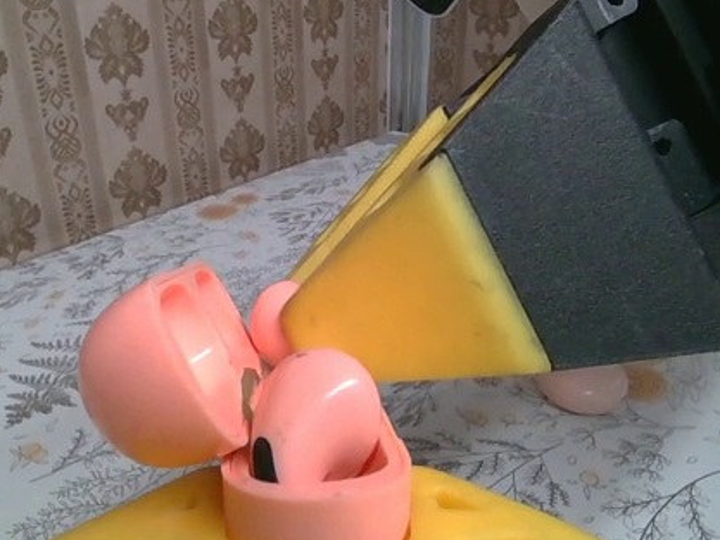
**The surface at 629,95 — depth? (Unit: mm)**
114 mm

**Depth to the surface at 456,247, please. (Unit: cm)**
9.8 cm

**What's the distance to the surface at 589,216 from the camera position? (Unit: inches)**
4.0 in

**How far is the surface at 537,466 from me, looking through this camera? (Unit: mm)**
358 mm

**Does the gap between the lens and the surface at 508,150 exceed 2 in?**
yes

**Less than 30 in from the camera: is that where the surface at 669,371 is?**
yes

